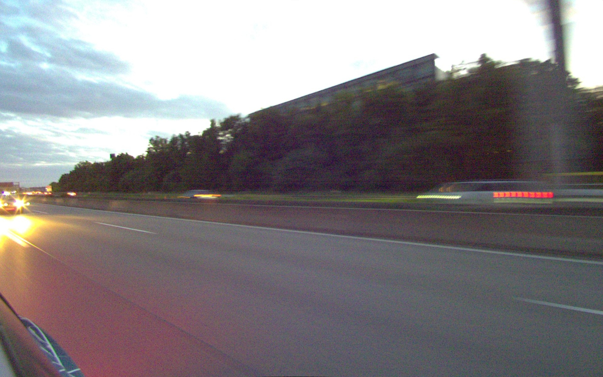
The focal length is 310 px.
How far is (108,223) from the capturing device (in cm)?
1554

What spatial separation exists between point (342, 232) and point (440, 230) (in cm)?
317

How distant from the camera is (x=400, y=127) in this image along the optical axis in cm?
4145

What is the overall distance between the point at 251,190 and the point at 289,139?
10699mm

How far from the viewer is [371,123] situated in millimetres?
39602

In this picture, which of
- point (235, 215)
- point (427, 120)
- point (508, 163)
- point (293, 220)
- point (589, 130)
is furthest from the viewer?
point (427, 120)

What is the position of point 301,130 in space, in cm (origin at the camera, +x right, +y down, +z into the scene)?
(84, -1003, 5657)

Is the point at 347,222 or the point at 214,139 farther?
the point at 214,139

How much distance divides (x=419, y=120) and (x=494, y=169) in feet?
37.8

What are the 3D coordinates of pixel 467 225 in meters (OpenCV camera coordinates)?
(4.57, 1.00, 8.38)

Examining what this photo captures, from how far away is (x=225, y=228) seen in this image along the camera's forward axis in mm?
13005

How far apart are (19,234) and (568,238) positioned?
1699 centimetres

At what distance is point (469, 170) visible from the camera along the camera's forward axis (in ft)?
113

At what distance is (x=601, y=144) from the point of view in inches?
1035

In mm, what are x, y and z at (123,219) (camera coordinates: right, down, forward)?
(-10080, 1801, 18276)

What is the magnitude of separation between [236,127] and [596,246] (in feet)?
195

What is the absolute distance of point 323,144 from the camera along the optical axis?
49.0 metres

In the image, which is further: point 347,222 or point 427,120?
point 427,120

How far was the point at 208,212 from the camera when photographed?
54.4ft

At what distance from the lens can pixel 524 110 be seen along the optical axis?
1195 inches

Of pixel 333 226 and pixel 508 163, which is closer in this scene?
pixel 333 226

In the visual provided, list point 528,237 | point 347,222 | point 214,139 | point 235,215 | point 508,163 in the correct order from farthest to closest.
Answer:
point 214,139 > point 508,163 > point 235,215 > point 347,222 > point 528,237

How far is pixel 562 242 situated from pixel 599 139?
28.8 meters
